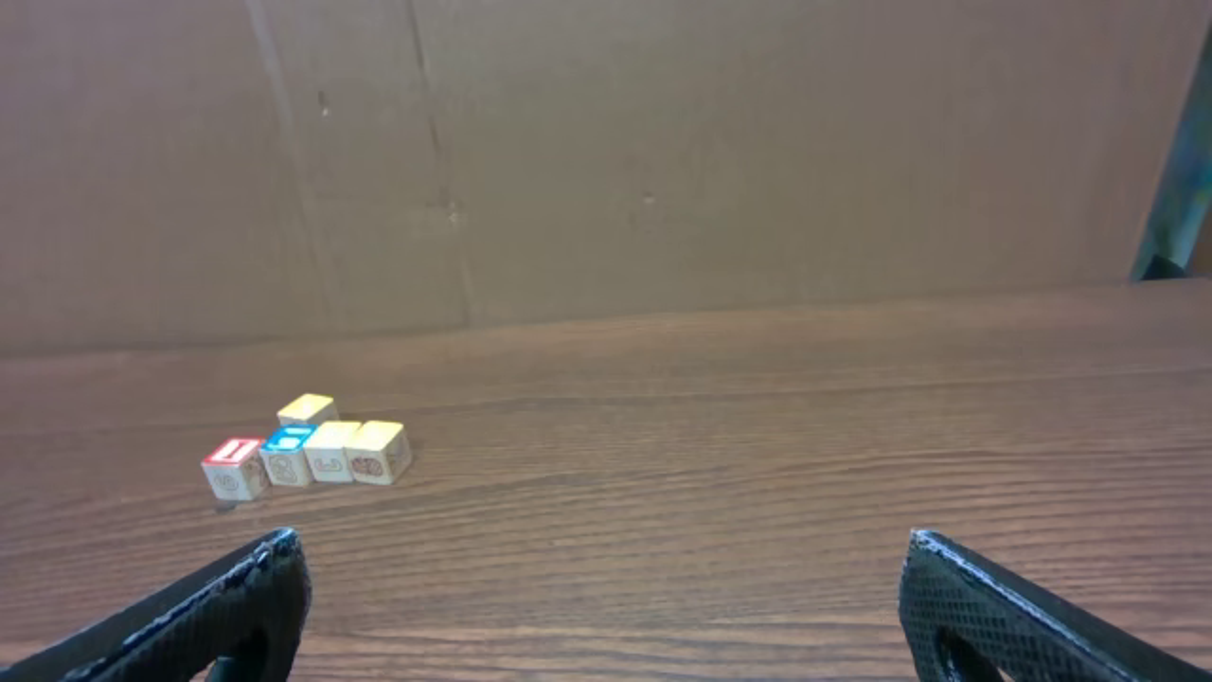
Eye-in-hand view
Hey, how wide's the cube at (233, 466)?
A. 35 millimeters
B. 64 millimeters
A.

